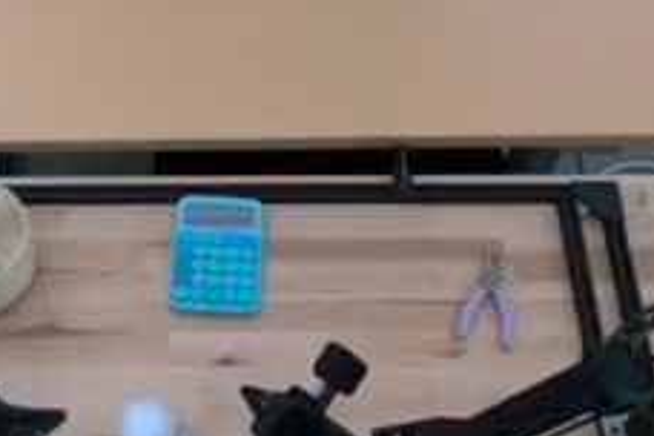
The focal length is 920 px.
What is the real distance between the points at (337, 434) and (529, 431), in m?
0.19
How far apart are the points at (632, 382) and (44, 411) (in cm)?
56.3
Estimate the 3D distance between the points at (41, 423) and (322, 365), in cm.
29.5
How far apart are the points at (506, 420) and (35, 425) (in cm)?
46.4
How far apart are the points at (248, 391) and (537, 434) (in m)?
0.32
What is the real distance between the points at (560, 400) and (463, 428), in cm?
9.5
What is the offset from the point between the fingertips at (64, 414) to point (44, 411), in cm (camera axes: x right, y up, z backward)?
-1.9, 0.4, 1.3
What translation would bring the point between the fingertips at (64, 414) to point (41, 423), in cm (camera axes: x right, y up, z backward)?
-2.0, -0.7, 2.2
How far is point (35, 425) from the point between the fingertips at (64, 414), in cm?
3.8
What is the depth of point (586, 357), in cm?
70.6
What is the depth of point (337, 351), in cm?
89.3
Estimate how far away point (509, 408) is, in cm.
75.4
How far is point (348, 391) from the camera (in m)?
0.92
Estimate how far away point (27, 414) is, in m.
0.94
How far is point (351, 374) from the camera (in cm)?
90.6
